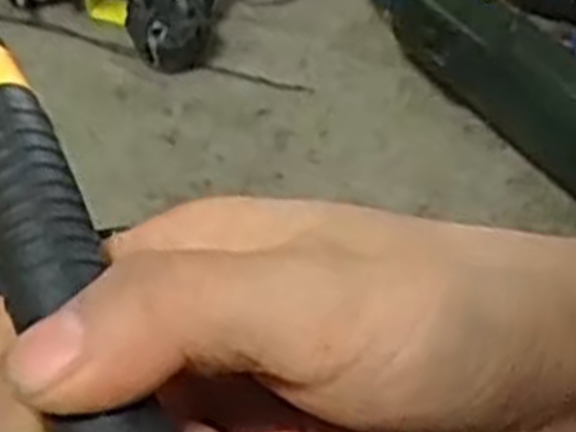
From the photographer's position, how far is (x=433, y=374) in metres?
0.195

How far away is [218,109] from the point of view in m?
0.476

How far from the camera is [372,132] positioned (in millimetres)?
471

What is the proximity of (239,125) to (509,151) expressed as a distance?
0.357 ft

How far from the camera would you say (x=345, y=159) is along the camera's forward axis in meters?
0.453

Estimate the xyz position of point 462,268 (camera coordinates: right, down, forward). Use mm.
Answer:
(30, 9, 200)

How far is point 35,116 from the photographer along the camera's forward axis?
0.226m

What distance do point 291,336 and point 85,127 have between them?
291 millimetres

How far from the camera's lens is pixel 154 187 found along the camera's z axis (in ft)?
1.423

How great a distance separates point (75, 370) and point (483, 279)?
2.79 inches

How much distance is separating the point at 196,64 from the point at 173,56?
0.039 feet

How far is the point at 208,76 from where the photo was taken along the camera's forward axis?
49.6 cm

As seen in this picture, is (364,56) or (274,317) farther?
(364,56)

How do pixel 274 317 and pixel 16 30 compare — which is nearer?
pixel 274 317

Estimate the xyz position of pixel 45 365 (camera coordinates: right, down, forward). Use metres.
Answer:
(-0.038, 0.024, 0.185)

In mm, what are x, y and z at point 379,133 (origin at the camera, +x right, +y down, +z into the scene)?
(37, -33, 470)

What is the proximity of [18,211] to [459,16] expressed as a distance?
30.1cm

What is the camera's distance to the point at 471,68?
1.525 ft

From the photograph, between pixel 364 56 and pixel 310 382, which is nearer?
pixel 310 382

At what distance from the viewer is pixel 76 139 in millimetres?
461

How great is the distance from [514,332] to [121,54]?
1.120 feet
